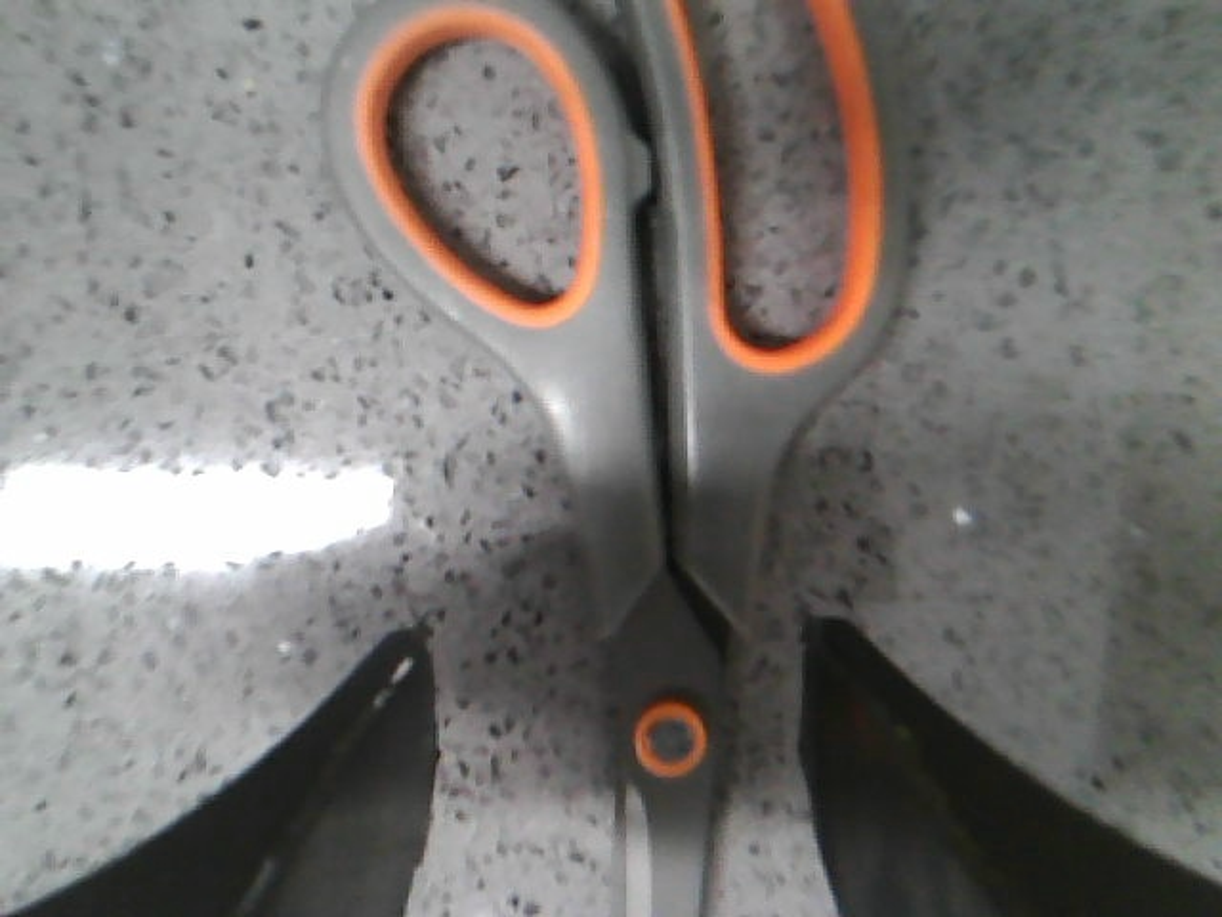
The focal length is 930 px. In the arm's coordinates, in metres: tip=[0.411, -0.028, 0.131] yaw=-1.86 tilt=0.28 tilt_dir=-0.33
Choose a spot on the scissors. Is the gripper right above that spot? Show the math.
Scissors: at (676, 434)
Going straight down, the gripper lands at: (621, 652)
Offset right in the picture: about 0.009 m
Offset up in the picture: about 0.031 m
Picture right, in the arm's axes = (cos(yaw), sin(yaw)) = (cos(-1.86), sin(-1.86)) = (-0.285, -0.958)
Picture up, in the arm's axes = (-sin(yaw), cos(yaw)) = (0.958, -0.285)
Move = offset right * picture right + offset up * picture up = 0.009 * (-0.285, -0.958) + 0.031 * (0.958, -0.285) = (0.027, -0.017) m
Goal = tip + move = (0.411, -0.028) + (0.027, -0.017) = (0.438, -0.045) m
Distance to move = sqrt(0.027^2 + (-0.017)^2) = 0.032 m
Lined up (within 0.02 m)? 0.032 >= 0.02, so no
